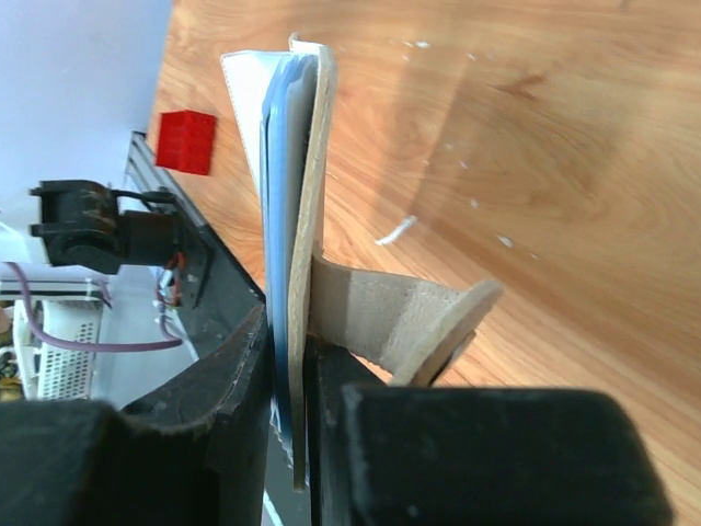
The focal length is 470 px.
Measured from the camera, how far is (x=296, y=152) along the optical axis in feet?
0.31

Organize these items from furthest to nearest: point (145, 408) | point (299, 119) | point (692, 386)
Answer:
point (692, 386)
point (299, 119)
point (145, 408)

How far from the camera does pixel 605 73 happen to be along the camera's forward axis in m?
0.19

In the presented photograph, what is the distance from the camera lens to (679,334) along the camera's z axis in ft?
0.56

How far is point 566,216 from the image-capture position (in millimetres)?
202

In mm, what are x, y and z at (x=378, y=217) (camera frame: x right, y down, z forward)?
(16, -28, 289)

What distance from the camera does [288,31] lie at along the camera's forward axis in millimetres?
381

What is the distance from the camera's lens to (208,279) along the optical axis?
1.561 ft

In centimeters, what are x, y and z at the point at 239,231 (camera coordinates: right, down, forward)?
(-10.5, -2.9, 43.3)

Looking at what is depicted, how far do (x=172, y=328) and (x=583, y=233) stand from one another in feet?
1.57

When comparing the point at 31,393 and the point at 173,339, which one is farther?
the point at 31,393

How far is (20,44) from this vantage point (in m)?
0.59

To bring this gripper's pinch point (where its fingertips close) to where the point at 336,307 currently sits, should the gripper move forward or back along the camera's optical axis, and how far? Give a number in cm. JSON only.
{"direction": "back", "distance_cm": 3.7}

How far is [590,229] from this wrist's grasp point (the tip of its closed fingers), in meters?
0.13

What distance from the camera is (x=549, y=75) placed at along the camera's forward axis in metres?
0.21

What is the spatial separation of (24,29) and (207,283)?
1.502ft

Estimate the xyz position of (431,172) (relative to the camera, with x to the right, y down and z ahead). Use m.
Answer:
(0.043, -0.049, 0.259)

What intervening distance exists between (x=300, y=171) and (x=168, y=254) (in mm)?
463

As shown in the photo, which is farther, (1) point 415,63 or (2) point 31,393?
(2) point 31,393

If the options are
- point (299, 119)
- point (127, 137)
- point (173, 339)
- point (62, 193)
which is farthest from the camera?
point (127, 137)

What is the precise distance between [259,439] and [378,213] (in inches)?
7.95

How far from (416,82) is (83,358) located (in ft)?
2.83

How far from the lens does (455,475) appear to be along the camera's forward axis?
31 mm

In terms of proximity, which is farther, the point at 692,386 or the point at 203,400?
the point at 692,386

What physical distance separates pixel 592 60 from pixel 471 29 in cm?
6.9

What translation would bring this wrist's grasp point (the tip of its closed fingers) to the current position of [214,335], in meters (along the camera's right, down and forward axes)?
(-0.116, 0.055, 0.307)

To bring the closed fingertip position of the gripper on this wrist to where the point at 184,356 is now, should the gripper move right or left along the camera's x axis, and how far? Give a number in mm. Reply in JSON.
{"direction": "left", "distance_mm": 172}
